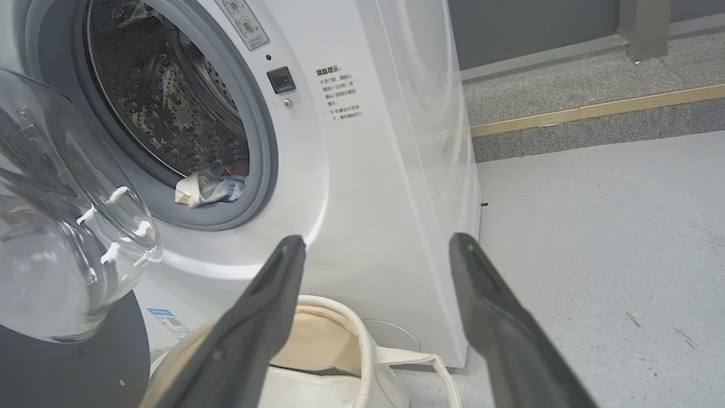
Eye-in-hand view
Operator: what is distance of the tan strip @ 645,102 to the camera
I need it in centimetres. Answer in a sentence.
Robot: The distance from the camera to the tan strip @ 645,102 is 81.4 centimetres.
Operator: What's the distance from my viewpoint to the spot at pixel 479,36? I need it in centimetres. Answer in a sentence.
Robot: From where the picture was taken, the spot at pixel 479,36 is about 109.8 centimetres away.
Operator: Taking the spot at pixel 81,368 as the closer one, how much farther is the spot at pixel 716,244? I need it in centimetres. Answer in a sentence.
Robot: The range offset of the spot at pixel 716,244 beyond the spot at pixel 81,368 is 25.0 centimetres.
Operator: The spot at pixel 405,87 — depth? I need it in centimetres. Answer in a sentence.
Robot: The spot at pixel 405,87 sits 36.2 centimetres from the camera.
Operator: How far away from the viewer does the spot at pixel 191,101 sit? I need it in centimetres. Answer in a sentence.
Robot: Relative to the camera, the spot at pixel 191,101 sits at a depth of 76.1 centimetres.
